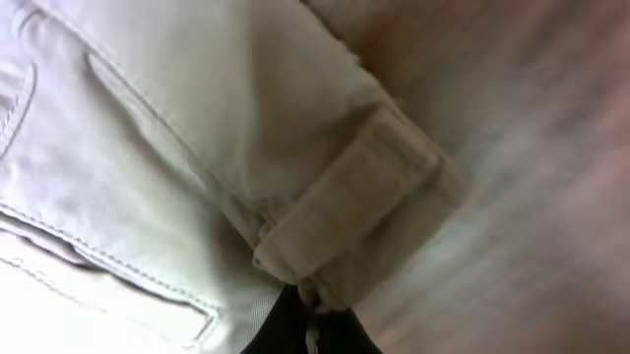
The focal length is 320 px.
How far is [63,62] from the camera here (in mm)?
79

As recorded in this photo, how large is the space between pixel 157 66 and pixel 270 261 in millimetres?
59

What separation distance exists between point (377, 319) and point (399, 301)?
0.037ft

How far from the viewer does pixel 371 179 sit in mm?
80

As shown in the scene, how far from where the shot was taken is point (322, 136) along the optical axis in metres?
0.079

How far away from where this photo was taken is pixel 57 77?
81 millimetres

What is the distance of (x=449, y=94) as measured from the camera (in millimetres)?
75

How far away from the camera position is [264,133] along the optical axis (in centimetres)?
8.0

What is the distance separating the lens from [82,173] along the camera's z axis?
93 millimetres

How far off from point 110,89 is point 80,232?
0.052m

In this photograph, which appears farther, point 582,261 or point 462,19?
point 582,261

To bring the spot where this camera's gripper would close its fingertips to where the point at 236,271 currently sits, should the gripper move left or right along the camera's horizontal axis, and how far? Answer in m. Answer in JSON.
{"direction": "left", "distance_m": 0.024}

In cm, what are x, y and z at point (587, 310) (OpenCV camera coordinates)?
(8.5, 4.2, 9.8)

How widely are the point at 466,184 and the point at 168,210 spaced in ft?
0.274

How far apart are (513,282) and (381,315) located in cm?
4.2

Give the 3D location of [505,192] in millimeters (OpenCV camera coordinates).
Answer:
(51, 4, 84)

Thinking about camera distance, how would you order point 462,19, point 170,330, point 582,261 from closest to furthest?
point 462,19 < point 582,261 < point 170,330

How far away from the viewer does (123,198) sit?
0.094 m

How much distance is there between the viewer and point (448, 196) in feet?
0.276

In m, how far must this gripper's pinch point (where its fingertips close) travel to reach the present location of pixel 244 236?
0.026

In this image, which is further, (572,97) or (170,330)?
(170,330)

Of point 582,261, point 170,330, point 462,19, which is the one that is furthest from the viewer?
point 170,330

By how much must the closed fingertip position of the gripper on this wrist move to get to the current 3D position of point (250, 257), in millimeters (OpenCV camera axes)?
(-19, -9, 6)

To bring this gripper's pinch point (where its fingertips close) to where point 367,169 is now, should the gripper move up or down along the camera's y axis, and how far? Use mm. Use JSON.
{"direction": "up", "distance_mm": 36}

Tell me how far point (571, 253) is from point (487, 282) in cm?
2.4

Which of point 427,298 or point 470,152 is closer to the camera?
point 470,152

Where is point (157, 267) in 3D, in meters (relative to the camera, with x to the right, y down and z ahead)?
(-0.052, 0.031, 0.106)
